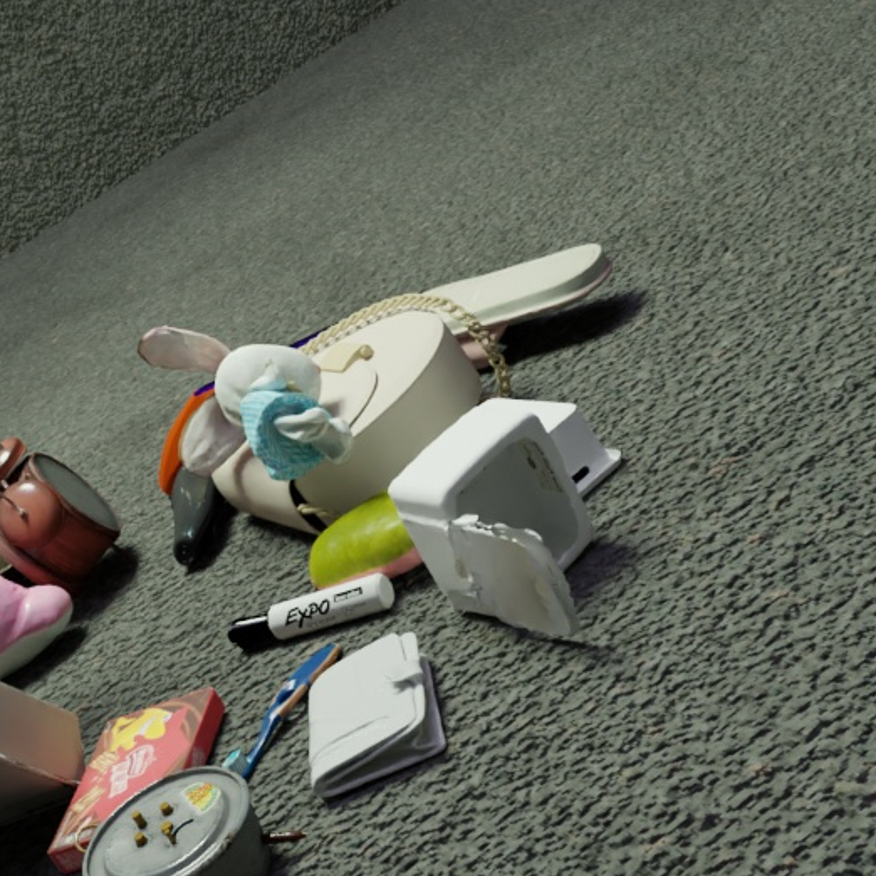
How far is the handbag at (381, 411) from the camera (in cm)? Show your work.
Endpoints: (241, 511), (449, 319)
Real size ≈ 22.8 cm
Size in the image = √((449 - 241)² + (511 - 319)²) = 283 px
Focal length ≈ 1540 px
Distance = focal length × real size / size in the image = 1540 × 22.8 / 283 = 124.1 cm
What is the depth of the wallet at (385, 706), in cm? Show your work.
Endpoints: (308, 744), (437, 692)
Real size ≈ 8.2 cm
Size in the image = √((437 - 308)² + (744 - 692)²) = 139 px
Distance = focal length × real size / size in the image = 1540 × 8.2 / 139 = 90.8 cm
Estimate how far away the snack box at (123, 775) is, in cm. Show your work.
Endpoints: (47, 852), (223, 703)
Real size ≈ 14.8 cm
Size in the image = √((223 - 47)² + (852 - 703)²) = 231 px
Distance = focal length × real size / size in the image = 1540 × 14.8 / 231 = 98.7 cm
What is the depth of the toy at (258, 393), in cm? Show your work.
Endpoints: (139, 342), (348, 450)
Real size ≈ 17.3 cm
Size in the image = √((348 - 139)² + (450 - 342)²) = 235 px
Distance = focal length × real size / size in the image = 1540 × 17.3 / 235 = 113.4 cm
